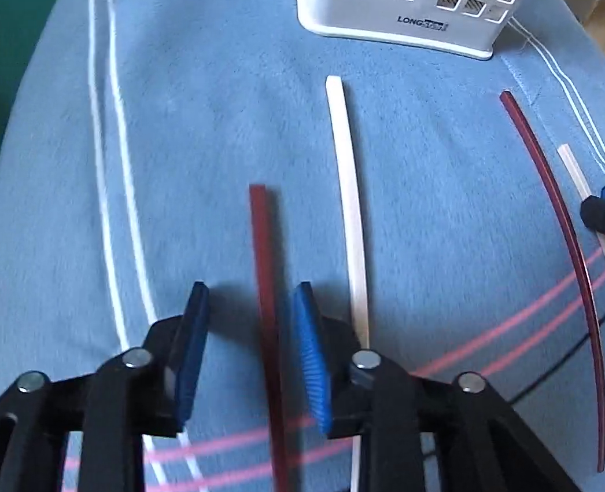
(1) How far is the point at (512, 245) from me, looking through this camera? A rough figure will do.
Solution: 0.15m
(2) Which has more distance from the camera: the point at (457, 292) or the point at (292, 445)?
Solution: the point at (457, 292)
(3) camera to the point at (522, 345) distance pls
A rough figure will do.
Solution: 0.14m
(4) Give me the depth of the point at (464, 281). A rough figure will do.
Solution: 0.14m
(5) How much distance separates the camera from the point at (290, 215)? A rough figure will do.
Solution: 0.14m
(6) Between the point at (464, 281) and the point at (528, 177), what's the distance? A rough figure will do.
Solution: 0.08m
(7) Estimate depth: the point at (528, 177). A rough figure will do.
Solution: 0.17m
